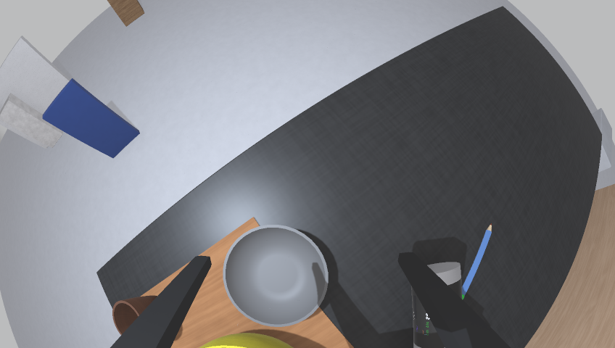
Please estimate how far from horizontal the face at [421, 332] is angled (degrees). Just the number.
67
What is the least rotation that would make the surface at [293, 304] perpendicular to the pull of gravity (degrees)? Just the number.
42
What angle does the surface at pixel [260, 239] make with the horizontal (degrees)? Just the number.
48
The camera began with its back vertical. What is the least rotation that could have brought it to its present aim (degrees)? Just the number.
74
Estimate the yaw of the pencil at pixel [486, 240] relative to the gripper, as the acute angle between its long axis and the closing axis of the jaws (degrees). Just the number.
56
